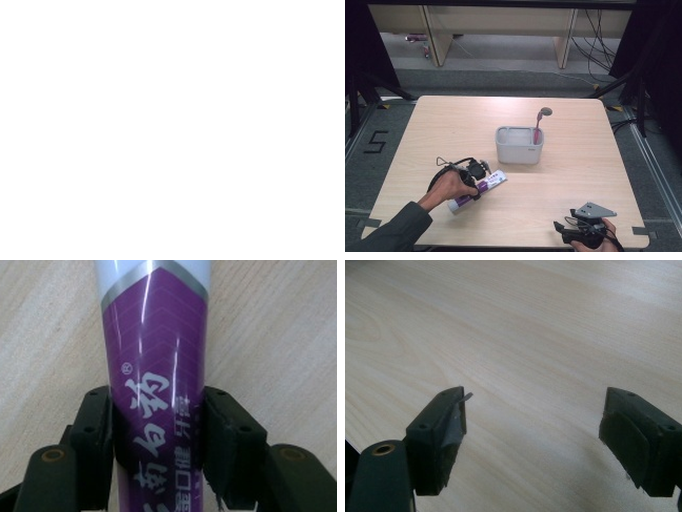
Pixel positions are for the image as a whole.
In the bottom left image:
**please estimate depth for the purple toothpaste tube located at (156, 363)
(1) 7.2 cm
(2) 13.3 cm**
1

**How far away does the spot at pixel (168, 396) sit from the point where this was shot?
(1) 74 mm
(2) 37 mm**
1

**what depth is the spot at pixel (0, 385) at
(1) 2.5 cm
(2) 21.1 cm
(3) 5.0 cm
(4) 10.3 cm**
4

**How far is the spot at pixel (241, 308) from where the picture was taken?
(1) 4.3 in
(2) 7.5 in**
1

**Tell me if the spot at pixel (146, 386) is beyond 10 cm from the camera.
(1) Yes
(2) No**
2

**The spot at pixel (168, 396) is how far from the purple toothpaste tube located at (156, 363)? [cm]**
0.9 cm

